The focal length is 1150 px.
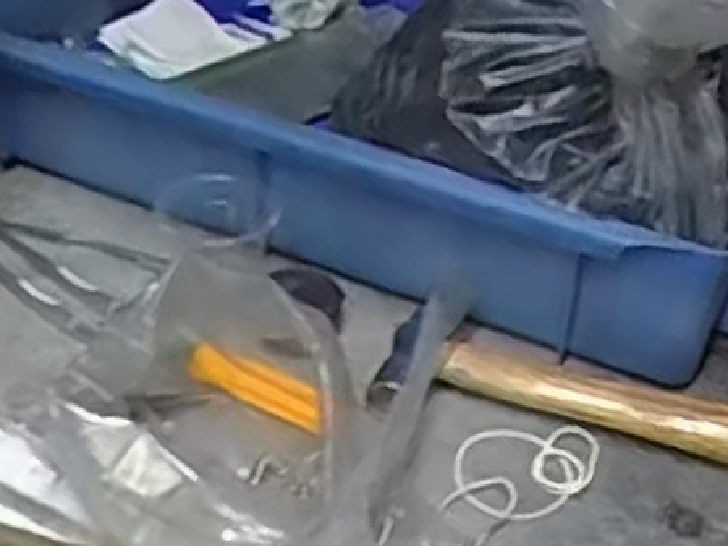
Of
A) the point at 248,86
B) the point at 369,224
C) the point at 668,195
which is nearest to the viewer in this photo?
the point at 668,195

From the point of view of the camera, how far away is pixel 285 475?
1.427ft

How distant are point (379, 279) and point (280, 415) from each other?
96 mm

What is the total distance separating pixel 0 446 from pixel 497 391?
194 mm

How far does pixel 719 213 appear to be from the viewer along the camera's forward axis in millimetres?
458

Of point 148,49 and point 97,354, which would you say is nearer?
point 97,354

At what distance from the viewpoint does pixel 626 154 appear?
0.446 metres

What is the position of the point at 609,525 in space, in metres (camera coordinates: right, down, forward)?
(0.091, 0.093, 0.427)

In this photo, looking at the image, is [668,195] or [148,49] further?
[148,49]

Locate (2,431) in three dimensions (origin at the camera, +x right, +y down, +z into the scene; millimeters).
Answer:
(-137, 60, 445)

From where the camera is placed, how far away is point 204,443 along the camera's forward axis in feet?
1.469

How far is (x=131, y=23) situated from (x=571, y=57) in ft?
1.113

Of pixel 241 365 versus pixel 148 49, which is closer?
pixel 241 365

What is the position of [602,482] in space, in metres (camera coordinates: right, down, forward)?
(0.092, 0.080, 0.444)

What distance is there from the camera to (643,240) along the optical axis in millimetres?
439

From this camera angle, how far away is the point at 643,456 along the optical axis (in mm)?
458

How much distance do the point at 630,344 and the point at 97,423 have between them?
0.228 m

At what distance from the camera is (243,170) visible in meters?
0.510

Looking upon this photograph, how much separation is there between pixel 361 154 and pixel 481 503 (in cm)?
15.0

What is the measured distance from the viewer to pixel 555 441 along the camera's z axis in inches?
18.05

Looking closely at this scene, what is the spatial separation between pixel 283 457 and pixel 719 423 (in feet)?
0.560

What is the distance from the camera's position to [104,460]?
39.8 centimetres

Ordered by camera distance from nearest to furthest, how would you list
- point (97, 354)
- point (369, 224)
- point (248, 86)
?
point (97, 354) → point (369, 224) → point (248, 86)
